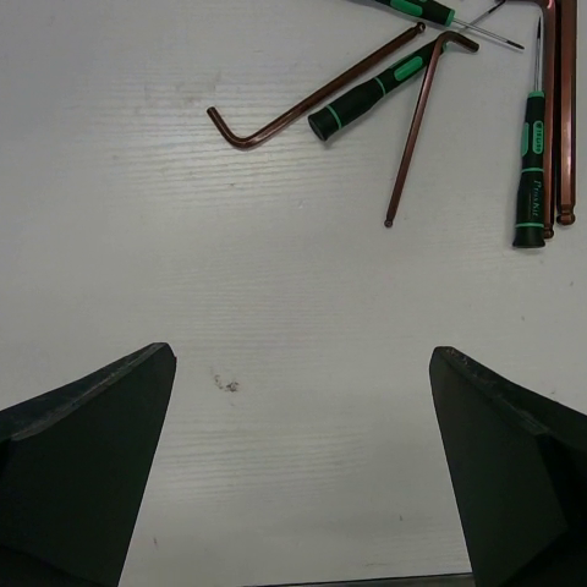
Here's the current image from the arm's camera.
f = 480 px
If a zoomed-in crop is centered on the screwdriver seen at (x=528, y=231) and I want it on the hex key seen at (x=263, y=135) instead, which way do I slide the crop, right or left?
left
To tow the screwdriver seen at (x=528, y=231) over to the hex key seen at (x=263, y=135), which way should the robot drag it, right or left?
left
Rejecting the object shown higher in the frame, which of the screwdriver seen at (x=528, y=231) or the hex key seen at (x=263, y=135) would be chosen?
the screwdriver
